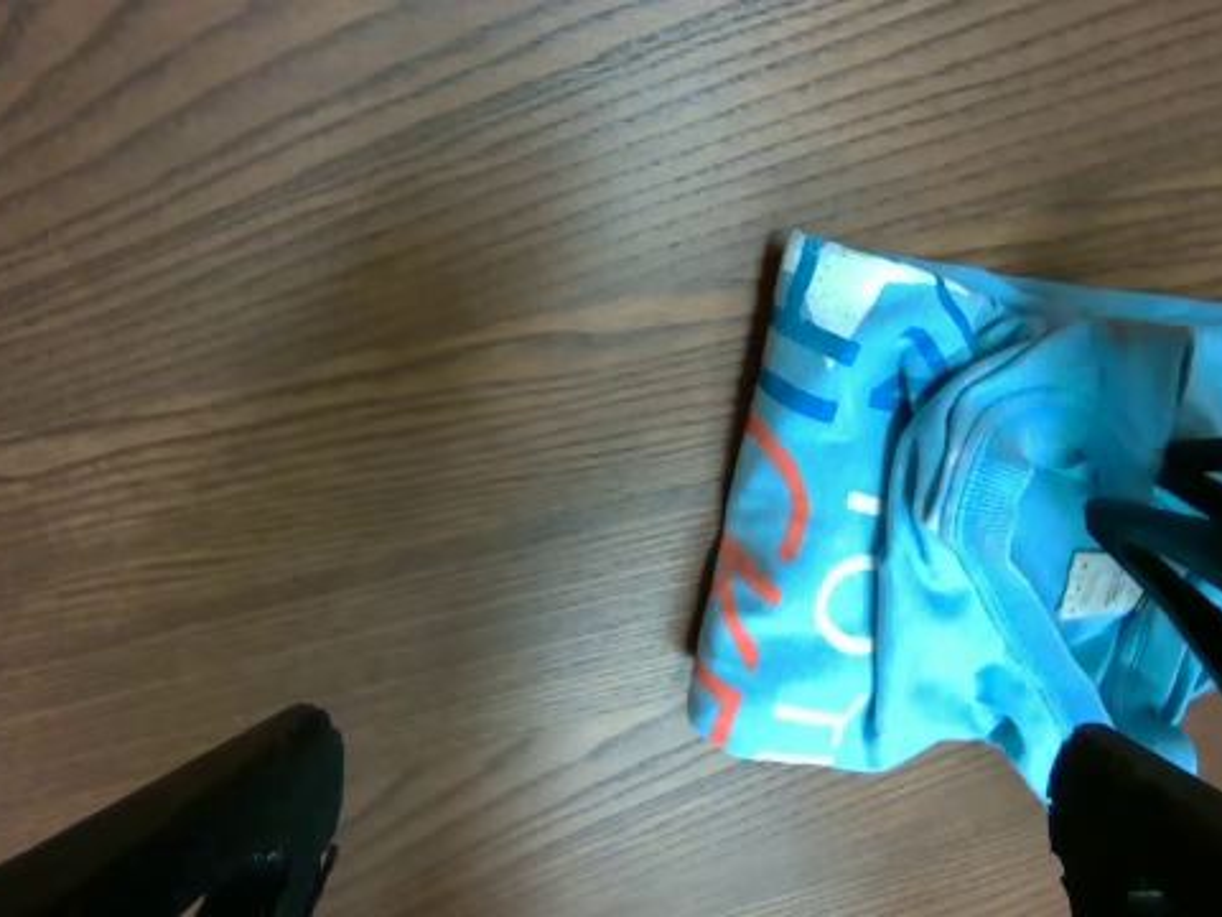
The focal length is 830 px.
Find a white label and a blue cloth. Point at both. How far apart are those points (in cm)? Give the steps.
White label: pixel (1103, 594), depth ~ 31.1 cm
Blue cloth: pixel (981, 396), depth ~ 27.7 cm
Offset in the image plane ~ 9.3 cm
Depth offset = 31.1 - 27.7 = 3.4 cm
Straight-line distance = sqrt(offset in the image plane**2 + depth offset**2) = sqrt(9.3**2 + 3.4**2) = 9.9 cm
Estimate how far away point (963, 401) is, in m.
0.277
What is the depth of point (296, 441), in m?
0.287
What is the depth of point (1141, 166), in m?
0.306
